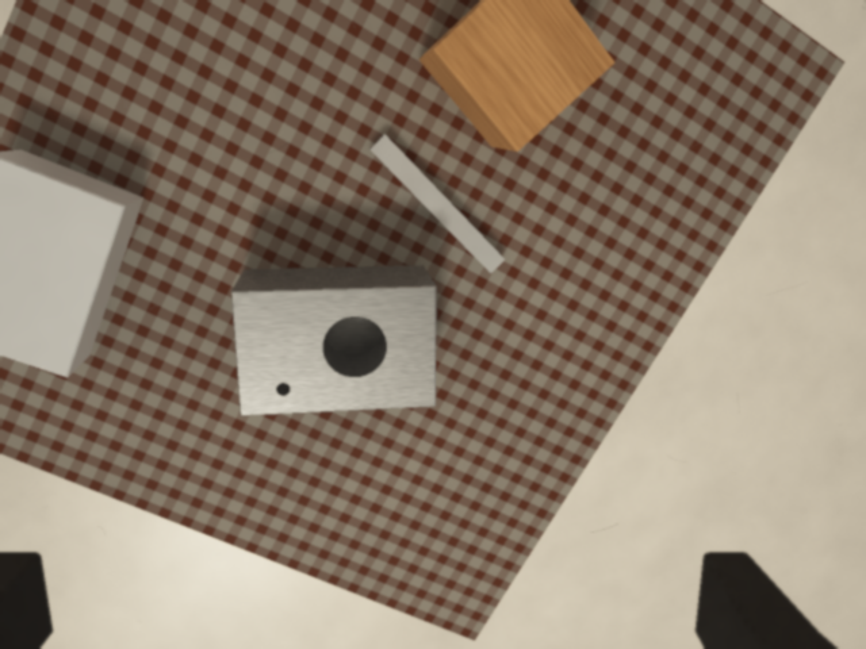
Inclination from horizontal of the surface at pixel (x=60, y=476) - 3 degrees
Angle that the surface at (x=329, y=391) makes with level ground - 0 degrees
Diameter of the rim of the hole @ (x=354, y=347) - 3.0 centimetres
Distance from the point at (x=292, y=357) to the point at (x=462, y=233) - 10.8 centimetres
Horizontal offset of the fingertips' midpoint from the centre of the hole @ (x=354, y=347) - 2.9 centimetres
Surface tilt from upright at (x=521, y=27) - 90 degrees
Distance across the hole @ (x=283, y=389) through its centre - 0.7 centimetres
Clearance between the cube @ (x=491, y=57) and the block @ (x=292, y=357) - 7.0 centimetres
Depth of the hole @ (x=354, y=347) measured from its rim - 3.4 centimetres
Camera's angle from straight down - 18 degrees
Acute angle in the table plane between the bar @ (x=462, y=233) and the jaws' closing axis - 46 degrees
